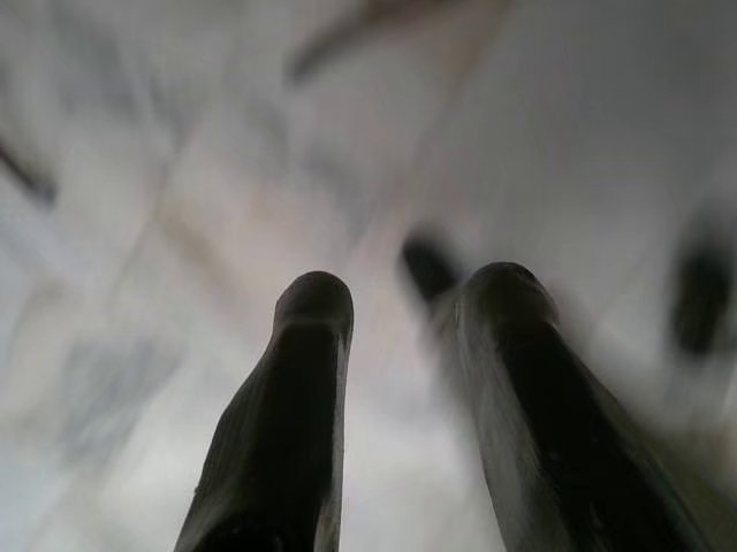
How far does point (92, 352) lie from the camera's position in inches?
26.64

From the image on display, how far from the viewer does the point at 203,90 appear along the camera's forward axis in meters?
0.62

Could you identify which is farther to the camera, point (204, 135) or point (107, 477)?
point (107, 477)

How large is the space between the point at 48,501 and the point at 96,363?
0.788 feet

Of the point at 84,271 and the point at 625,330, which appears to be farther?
the point at 84,271

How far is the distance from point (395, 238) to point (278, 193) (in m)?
0.17

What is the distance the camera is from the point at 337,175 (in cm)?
61.7

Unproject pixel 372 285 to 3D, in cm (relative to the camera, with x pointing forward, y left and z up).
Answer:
(62.8, 0.1, -1.5)

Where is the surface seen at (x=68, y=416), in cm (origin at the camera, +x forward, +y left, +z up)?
(69.3, 45.0, -21.0)

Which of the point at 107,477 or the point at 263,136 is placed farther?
the point at 107,477

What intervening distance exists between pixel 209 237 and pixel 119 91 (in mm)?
236

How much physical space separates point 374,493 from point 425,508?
0.07 metres

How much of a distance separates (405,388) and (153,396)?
36.2cm

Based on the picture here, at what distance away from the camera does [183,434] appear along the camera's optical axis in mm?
677

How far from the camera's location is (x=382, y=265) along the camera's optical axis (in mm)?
624

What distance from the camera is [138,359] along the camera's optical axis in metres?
0.67

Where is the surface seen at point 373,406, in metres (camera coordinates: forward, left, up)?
(0.643, -0.001, -0.180)

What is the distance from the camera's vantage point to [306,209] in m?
0.63

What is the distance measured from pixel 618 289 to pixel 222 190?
53.5 cm

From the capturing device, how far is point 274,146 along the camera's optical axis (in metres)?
0.62

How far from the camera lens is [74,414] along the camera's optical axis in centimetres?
69.1
